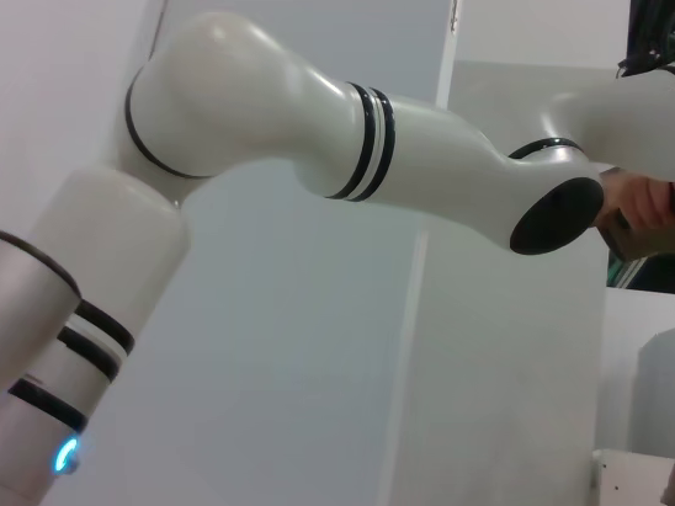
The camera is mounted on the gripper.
Operator: Could you check which is nearer to the camera, the spot at x=485, y=463 or the spot at x=278, y=278?
Robot: the spot at x=278, y=278
Operator: Now find how far the spot at x=308, y=381 is from the spot at x=278, y=278.
Robot: roughly 13 cm
Operator: Could you estimate how far the spot at x=489, y=384 is from the camera?
Robot: roughly 172 cm
Operator: Has the spot at x=70, y=145 got more than 160 cm of space between it and the camera?
Robot: no
